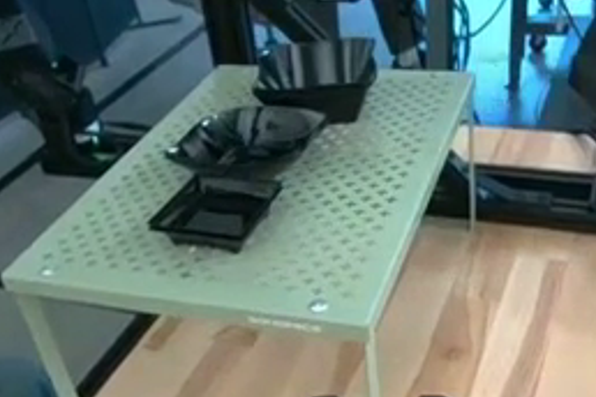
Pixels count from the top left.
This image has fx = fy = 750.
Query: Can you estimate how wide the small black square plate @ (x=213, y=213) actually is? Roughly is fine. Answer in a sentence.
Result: The breadth of the small black square plate @ (x=213, y=213) is about 64 millimeters.
